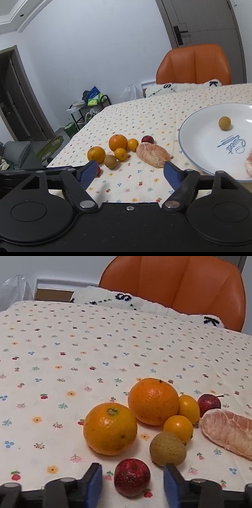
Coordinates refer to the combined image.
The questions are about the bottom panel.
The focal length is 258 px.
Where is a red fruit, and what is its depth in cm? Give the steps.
Pixel: (132, 477)
Edge pixels: (113, 478), (150, 478)
Span in the image = 150 - 113 = 37 px
Physical span ≈ 2.4 cm
Distance from the camera = focal length * physical span / span in the image = 258 * 2.4 / 37 = 16.7 cm
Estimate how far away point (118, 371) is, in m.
0.287
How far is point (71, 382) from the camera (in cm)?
25.0
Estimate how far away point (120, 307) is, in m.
0.713
